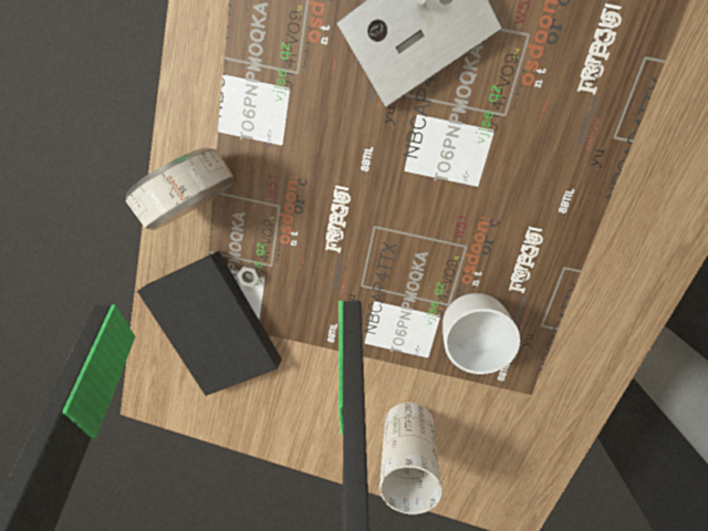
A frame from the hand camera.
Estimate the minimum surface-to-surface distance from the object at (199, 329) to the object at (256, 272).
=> 0.8 centimeters
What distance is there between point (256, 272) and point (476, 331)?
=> 22.3 centimeters
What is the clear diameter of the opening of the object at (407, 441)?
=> 5.3 centimeters
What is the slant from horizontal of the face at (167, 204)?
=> 7°
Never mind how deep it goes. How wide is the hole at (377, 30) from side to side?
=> 1.6 centimeters
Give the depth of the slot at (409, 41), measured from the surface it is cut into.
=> 1.0 centimeters
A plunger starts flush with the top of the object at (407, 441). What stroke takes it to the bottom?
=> 8.4 centimeters
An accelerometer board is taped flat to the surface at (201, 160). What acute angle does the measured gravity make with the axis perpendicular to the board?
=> 65°
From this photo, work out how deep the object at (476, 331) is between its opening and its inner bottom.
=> 3.6 centimeters
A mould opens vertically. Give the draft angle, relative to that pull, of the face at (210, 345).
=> 90°
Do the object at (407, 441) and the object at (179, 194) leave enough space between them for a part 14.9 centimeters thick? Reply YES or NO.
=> YES
